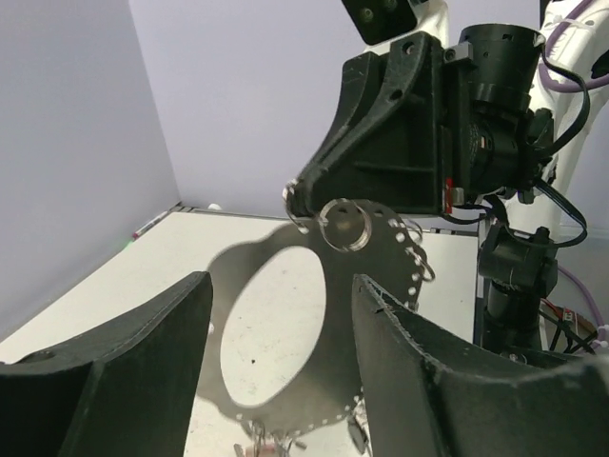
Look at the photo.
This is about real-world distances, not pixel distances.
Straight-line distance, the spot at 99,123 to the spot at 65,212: 19.9 cm.
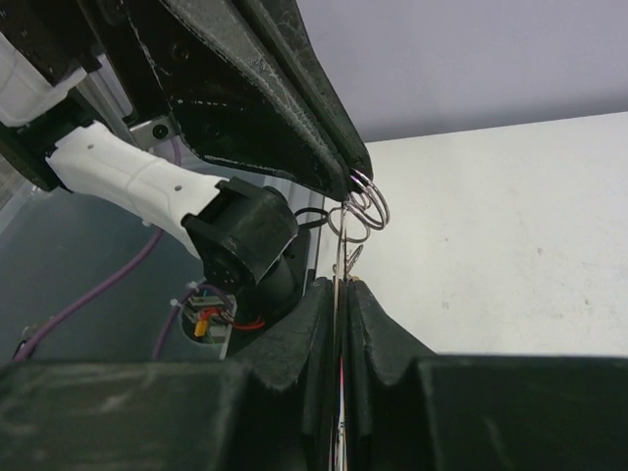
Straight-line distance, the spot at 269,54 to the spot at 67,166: 38.6 cm.
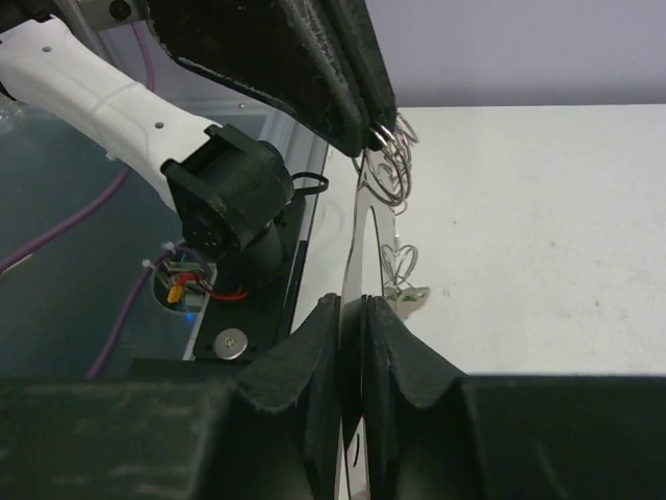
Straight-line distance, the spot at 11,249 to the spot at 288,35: 54.0 cm.
